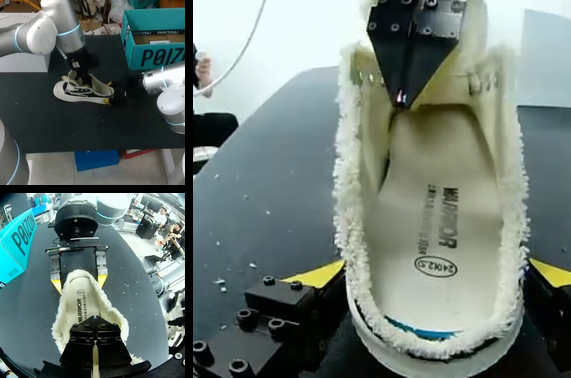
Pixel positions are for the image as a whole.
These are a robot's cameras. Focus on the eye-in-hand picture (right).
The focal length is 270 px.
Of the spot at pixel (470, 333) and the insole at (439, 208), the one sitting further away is the insole at (439, 208).
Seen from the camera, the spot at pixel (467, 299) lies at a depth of 8.9 cm.
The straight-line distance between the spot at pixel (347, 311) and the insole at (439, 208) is 6.5 cm.
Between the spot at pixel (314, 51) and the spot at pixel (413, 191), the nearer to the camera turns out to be the spot at pixel (413, 191).
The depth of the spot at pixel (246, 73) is 140.6 cm.
